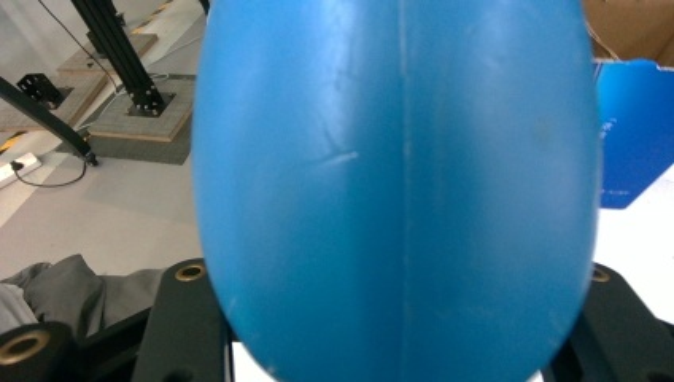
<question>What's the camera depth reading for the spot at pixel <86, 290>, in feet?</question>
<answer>About 1.3 feet.</answer>
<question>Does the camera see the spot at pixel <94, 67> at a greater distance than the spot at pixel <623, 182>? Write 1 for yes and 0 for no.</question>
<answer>1</answer>
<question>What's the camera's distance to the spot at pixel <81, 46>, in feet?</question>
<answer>The camera is 6.5 feet from the spot at pixel <81, 46>.</answer>
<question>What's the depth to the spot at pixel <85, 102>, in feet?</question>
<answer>Somewhere near 5.5 feet.</answer>
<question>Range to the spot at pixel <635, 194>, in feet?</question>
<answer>It's roughly 1.1 feet from the lens.</answer>
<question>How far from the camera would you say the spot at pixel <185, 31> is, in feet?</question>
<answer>Around 6.9 feet.</answer>
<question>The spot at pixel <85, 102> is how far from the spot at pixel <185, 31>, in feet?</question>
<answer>Best guess: 2.5 feet.</answer>
